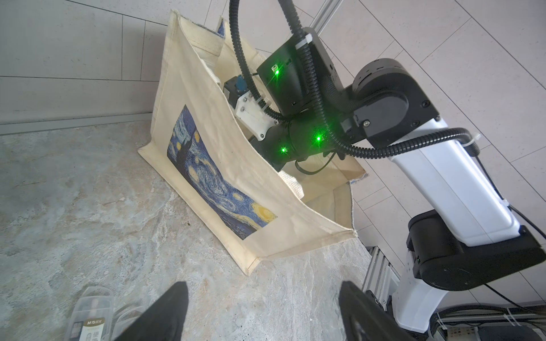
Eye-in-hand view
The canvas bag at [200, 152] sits 250 millimetres from the gripper's fingertips.
